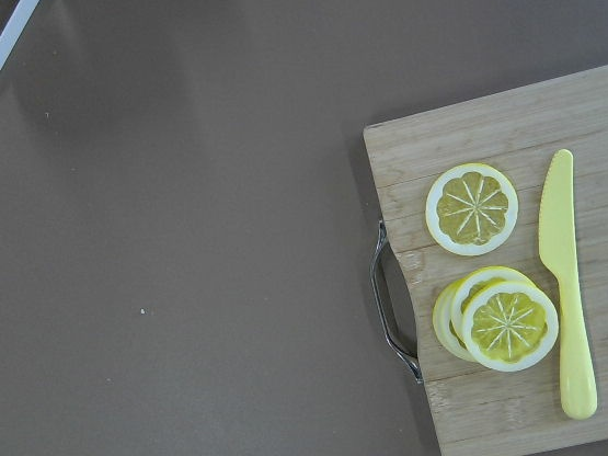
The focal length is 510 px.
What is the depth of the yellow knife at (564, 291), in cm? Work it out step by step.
True span ≈ 16.6 cm
Opposite edges: (551, 161), (577, 419)
Span in the image = √((577 − 551)² + (419 − 161)²) = 259 px
Distance = focal length × true span ÷ span in the image = 510 × 16.6 ÷ 259 = 32.7 cm
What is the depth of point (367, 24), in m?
0.337
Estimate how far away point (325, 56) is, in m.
0.340
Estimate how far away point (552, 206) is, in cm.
32.1
